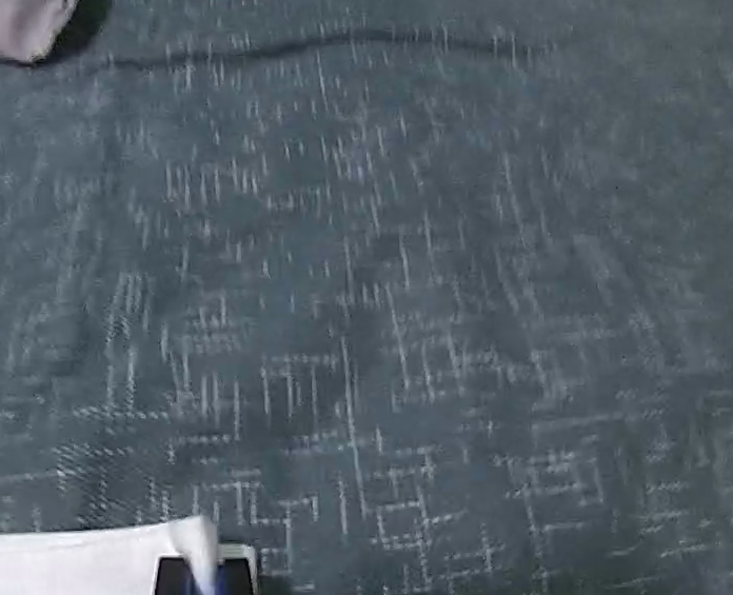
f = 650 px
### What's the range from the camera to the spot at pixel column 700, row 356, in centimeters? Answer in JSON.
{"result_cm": 16.3}

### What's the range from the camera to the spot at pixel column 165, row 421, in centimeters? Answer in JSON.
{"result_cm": 13.9}

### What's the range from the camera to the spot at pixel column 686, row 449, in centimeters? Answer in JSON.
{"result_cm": 14.5}

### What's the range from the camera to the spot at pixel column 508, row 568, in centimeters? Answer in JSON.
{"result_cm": 12.4}

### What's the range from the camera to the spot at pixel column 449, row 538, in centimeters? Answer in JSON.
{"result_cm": 12.7}

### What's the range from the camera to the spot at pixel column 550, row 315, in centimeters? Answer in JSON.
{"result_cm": 16.7}

